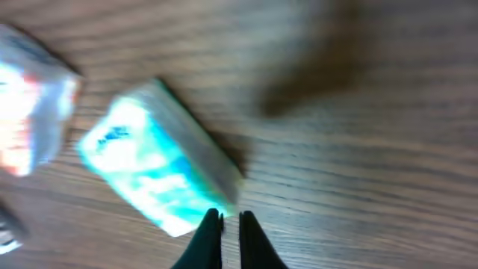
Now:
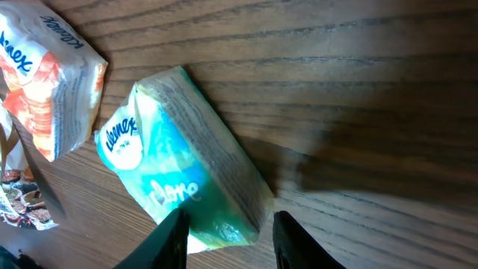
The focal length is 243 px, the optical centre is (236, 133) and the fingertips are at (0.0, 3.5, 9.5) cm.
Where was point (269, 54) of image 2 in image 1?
[232, 64]
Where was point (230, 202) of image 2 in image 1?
[211, 184]
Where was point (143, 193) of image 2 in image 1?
[133, 189]
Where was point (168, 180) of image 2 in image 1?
[156, 175]
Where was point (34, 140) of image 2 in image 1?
[3, 158]
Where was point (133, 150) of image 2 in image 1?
[123, 152]
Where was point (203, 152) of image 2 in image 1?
[186, 147]
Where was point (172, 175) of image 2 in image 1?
[160, 170]
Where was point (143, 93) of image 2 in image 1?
[131, 105]
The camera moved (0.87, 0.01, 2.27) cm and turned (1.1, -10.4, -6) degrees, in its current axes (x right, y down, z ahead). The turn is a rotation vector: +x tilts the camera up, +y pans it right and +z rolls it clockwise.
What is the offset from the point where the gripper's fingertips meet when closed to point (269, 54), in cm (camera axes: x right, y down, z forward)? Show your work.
In image 1: (232, 64)
Lens distortion: small
Corrected for the turn = (232, 64) rotated by (-1.1, 10.4, 6) degrees = (283, 70)
Disparity in y = 70 - 54 = 16 px
Pixels from centre = 70 - 133 = -63 px
Depth = (focal length * move down - pixels from centre * move ahead) / disparity = (243 * 0.01 - (-63) * 2.27) / 16 = (2.43 - (-143.01)) / 16 = 145.44 / 16 = 9.1 cm
Right of the camera = (x - centre x) * depth / focal length = (269 - 236) * 9.1 / 243 = 1.2 cm
Down from the camera = (y - centre y) * depth / focal length = (54 - 133) * 9.1 / 243 = -3.0 cm
Offset = (right, down, depth) - fingertips = (1.2, -3.0, 9.1) - (0.0, 3.5, 9.5) = (1.2, -6.5, -0.4) cm
Between the fingers? no
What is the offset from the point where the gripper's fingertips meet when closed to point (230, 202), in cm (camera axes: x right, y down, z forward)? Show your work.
In image 1: (211, 184)
Lens distortion: small
Corrected for the turn = (211, 184) rotated by (-1.1, 10.4, 6) degrees = (250, 188)
Disparity in x = 250 - 230 = 20 px
Pixels from centre = 250 - 236 = 14 px
Depth = (focal length * move right - pixels from centre * move ahead) / disparity = (243 * 0.87 - 14 * 2.27) / 20 = (211.41 - 31.78) / 20 = 179.63 / 20 = 9.0 cm
Right of the camera = (x - centre x) * depth / focal length = (230 - 236) * 9.0 / 243 = -0.2 cm
Down from the camera = (y - centre y) * depth / focal length = (202 - 133) * 9.0 / 243 = 2.6 cm
Offset = (right, down, depth) - fingertips = (-0.2, 2.6, 9.0) - (0.0, 3.5, 9.5) = (-0.2, -0.9, -0.5) cm
Between the fingers? maybe
